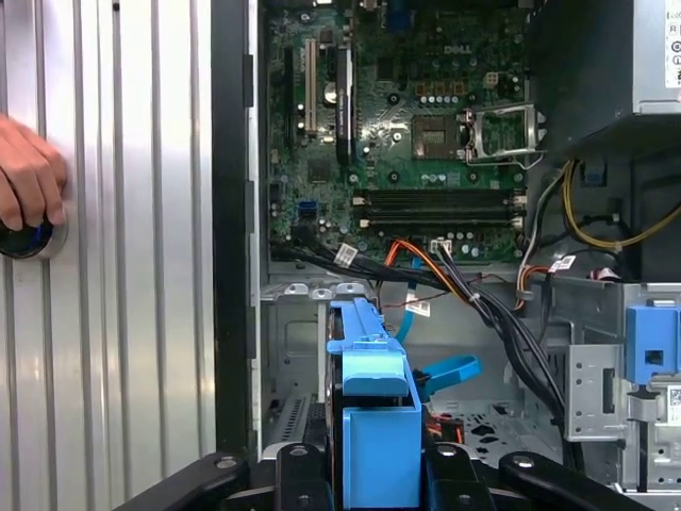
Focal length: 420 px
Depth to pixel (531, 19), please. Answer in millimetres.
Pixel (531, 19) lies at roughly 393 mm from the camera.
For this image, determine the depth of pixel (183, 348). Answer in millimetres.
The range from the camera to pixel (183, 348) is 432 mm.
In this picture, how far from the camera is the desk @ (127, 319) in millimetres?
The distance between the lens and the desk @ (127, 319) is 432 mm.
Please tell me the depth of pixel (519, 59) as seen from the camera. Answer in millimetres.
Seen from the camera, pixel (519, 59) lies at a depth of 397 mm.
Say whether pixel (542, 439) is located less than 200 mm from the camera that shot this.
No
Depth check: is pixel (541, 313) in front of pixel (655, 38) from the camera's point of view?
No
